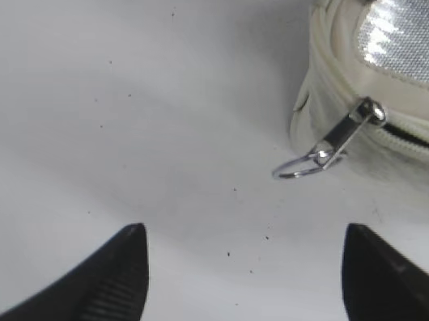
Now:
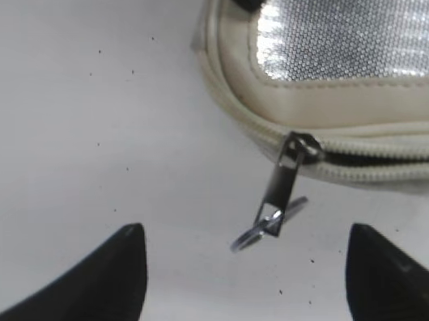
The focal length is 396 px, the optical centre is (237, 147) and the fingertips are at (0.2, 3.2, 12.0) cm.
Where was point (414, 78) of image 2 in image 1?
out of view
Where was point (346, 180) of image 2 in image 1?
[393, 148]
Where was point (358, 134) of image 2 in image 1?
[413, 119]
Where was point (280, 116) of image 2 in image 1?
[357, 85]
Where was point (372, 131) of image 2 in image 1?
[423, 123]
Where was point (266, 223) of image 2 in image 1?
[319, 158]
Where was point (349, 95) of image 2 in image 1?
[413, 91]
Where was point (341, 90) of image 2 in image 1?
[408, 86]
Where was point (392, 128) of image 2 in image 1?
out of view
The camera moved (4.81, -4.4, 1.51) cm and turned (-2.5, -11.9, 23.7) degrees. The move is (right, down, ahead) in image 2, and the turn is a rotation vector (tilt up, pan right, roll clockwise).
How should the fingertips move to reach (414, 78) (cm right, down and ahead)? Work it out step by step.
In image 1: out of view, so can't triangulate
Depth ~ 11.8 cm
Right of the camera = (x - centre x) * depth / focal length = (414 - 237) * 11.8 / 396 = 5.3 cm
Down from the camera = (y - centre y) * depth / focal length = (78 - 147) * 11.8 / 396 = -2.1 cm
From the fingertips = (right, down, depth) - fingertips = (5.3, -2.1, 11.8) - (0.2, 3.2, 12.0) = (5.1, -5.3, -0.2) cm
Is that point where the fingertips would close? no
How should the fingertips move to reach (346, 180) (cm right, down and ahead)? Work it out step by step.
In image 1: (393, 148)
Lens distortion: small
Without the rotation = (393, 148) rotated by (2.5, 11.9, -23.7) degrees = (478, 42)
Shift in y = 42 - 180 = -138 px
Pixels from centre = 42 - 147 = -105 px
Depth = (focal length * move down - pixels from centre * move ahead) / shift = (396 * (-4.4) - (-105) * 1.51) / (-138) = (-1742.4 - (-158.55)) / (-138) = -1583.85 / (-138) = 11.5 cm
Right of the camera = (x - centre x) * depth / focal length = (346 - 237) * 11.5 / 396 = 3.2 cm
Down from the camera = (y - centre y) * depth / focal length = (180 - 147) * 11.5 / 396 = 1.0 cm
From the fingertips = (right, down, depth) - fingertips = (3.2, 1.0, 11.5) - (0.2, 3.2, 12.0) = (3.0, -2.2, -0.5) cm
Is that point where the fingertips would close? no
